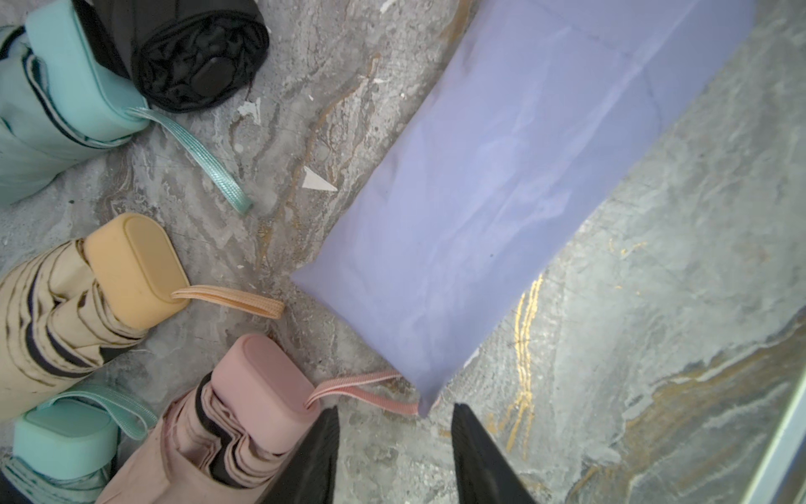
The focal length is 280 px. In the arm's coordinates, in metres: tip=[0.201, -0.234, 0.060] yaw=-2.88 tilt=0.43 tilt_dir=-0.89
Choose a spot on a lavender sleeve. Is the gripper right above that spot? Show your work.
Lavender sleeve: at (502, 196)
Spot straight below the gripper: (413, 356)
Gap right in the image ≈ 0.035 m
Gap up in the image ≈ 0.070 m
Image right, in the arm's axes = (cos(yaw), sin(yaw)) = (cos(-2.88), sin(-2.88)) = (-0.966, -0.259)
Image up, in the arm's axes = (-sin(yaw), cos(yaw)) = (0.259, -0.966)
Move = gap right × image right + gap up × image up = 0.035 × (-0.966, -0.259) + 0.070 × (0.259, -0.966) = (-0.016, -0.077) m
Target = tip + move = (0.201, -0.234) + (-0.016, -0.077) = (0.185, -0.311) m
Distance to move = √((-0.016)² + (-0.077)²) = 0.079 m
Lined up (within 0.02 m)? 0.079 ≥ 0.02, so no
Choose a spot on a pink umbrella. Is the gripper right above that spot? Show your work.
Pink umbrella: at (262, 393)
Spot straight below the gripper: (413, 356)
Gap right in the image ≈ -0.065 m
Gap up in the image ≈ -0.008 m
Image right, in the arm's axes = (cos(yaw), sin(yaw)) = (cos(-2.88), sin(-2.88)) = (-0.966, -0.259)
Image up, in the arm's axes = (-sin(yaw), cos(yaw)) = (0.259, -0.966)
Move = gap right × image right + gap up × image up = -0.065 × (-0.966, -0.259) + (-0.008) × (0.259, -0.966) = (0.061, 0.025) m
Target = tip + move = (0.201, -0.234) + (0.061, 0.025) = (0.262, -0.209) m
Distance to move = √(0.061² + 0.025²) = 0.066 m
Lined up (within 0.02 m)? 0.066 ≥ 0.02, so no
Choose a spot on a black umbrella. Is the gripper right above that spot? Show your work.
Black umbrella: at (196, 56)
Spot straight below the gripper: (413, 356)
Gap right in the image ≈ -0.088 m
Gap up in the image ≈ 0.128 m
Image right, in the arm's axes = (cos(yaw), sin(yaw)) = (cos(-2.88), sin(-2.88)) = (-0.966, -0.259)
Image up, in the arm's axes = (-sin(yaw), cos(yaw)) = (0.259, -0.966)
Move = gap right × image right + gap up × image up = -0.088 × (-0.966, -0.259) + 0.128 × (0.259, -0.966) = (0.118, -0.101) m
Target = tip + move = (0.201, -0.234) + (0.118, -0.101) = (0.319, -0.335) m
Distance to move = √(0.118² + (-0.101)²) = 0.155 m
Lined up (within 0.02 m)? 0.155 ≥ 0.02, so no
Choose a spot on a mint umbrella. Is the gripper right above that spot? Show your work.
Mint umbrella: at (78, 78)
Spot straight below the gripper: (413, 356)
Gap right in the image ≈ -0.140 m
Gap up in the image ≈ 0.121 m
Image right, in the arm's axes = (cos(yaw), sin(yaw)) = (cos(-2.88), sin(-2.88)) = (-0.966, -0.259)
Image up, in the arm's axes = (-sin(yaw), cos(yaw)) = (0.259, -0.966)
Move = gap right × image right + gap up × image up = -0.140 × (-0.966, -0.259) + 0.121 × (0.259, -0.966) = (0.167, -0.081) m
Target = tip + move = (0.201, -0.234) + (0.167, -0.081) = (0.368, -0.315) m
Distance to move = √(0.167² + (-0.081)²) = 0.186 m
Lined up (within 0.02 m)? 0.186 ≥ 0.02, so no
